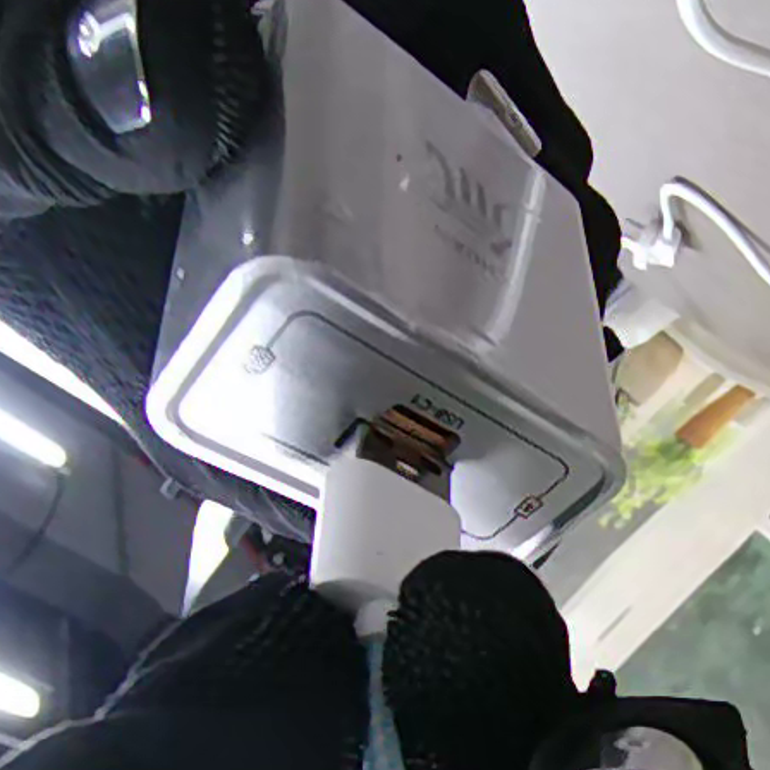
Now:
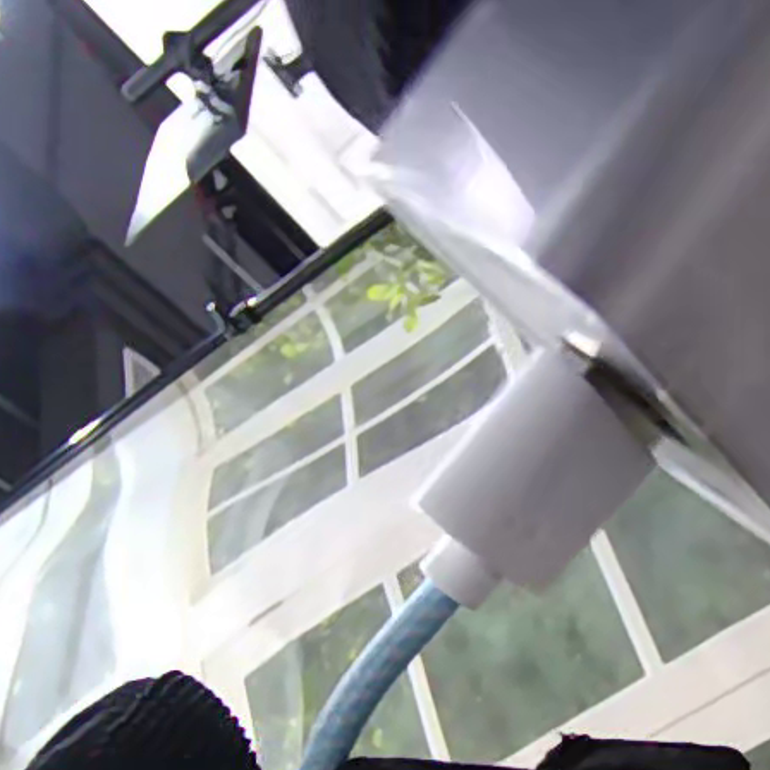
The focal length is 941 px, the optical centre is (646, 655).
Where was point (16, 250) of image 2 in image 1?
[102, 639]
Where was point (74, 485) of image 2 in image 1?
out of view
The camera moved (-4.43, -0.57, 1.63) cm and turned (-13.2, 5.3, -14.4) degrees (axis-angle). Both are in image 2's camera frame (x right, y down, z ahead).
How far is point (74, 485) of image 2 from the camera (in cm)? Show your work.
Match in image 1: out of view, so can't triangulate
Estimated depth ≈ 88.4 cm
